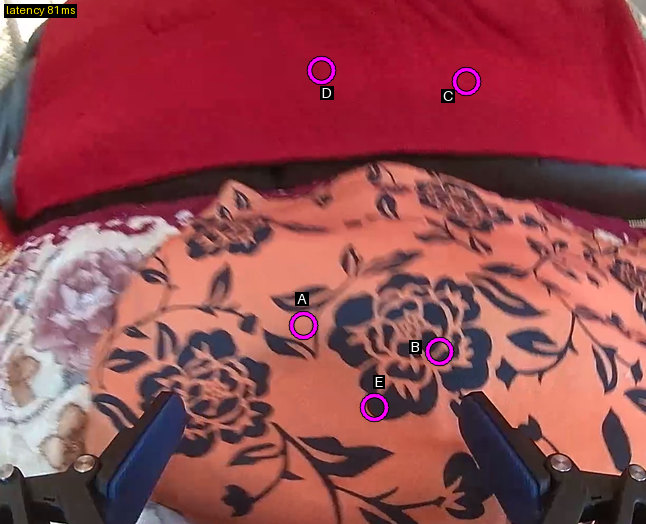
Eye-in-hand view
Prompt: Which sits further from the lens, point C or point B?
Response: Point C

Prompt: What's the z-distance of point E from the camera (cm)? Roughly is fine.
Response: 12 cm

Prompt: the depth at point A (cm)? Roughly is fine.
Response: 16 cm

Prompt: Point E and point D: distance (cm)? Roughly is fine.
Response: 37 cm

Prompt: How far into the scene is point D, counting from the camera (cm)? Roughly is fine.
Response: 35 cm

